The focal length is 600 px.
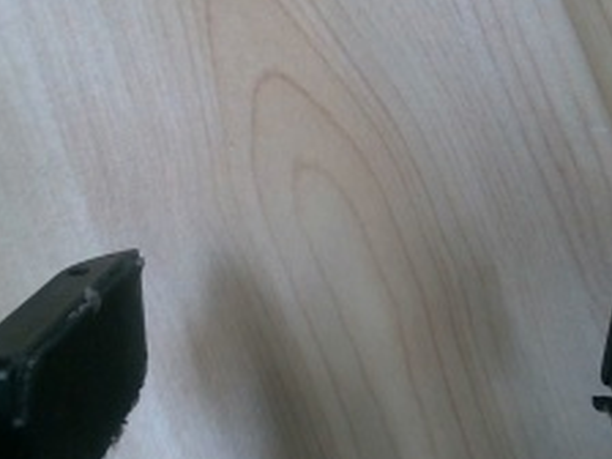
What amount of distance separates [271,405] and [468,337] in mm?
44

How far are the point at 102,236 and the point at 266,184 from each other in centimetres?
3.7

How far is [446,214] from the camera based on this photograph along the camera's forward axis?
126 millimetres

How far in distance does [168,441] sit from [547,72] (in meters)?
0.113

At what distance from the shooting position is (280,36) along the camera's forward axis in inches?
5.20

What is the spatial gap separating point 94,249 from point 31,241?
14mm

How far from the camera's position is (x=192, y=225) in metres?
0.128

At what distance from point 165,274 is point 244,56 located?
5.1cm

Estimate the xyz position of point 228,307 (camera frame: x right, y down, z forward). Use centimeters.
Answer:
(-1.6, 1.7, 12.6)

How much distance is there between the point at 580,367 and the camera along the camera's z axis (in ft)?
0.399

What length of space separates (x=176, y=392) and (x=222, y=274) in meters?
0.027

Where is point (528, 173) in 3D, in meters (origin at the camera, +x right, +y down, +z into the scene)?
(0.048, -0.012, 0.127)

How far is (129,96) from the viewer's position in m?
0.132

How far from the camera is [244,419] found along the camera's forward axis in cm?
12.3

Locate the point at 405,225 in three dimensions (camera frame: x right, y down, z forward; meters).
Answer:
(0.021, -0.001, 0.126)

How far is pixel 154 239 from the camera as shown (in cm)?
12.8

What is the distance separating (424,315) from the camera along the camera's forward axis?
0.124m

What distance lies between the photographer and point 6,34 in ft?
0.441
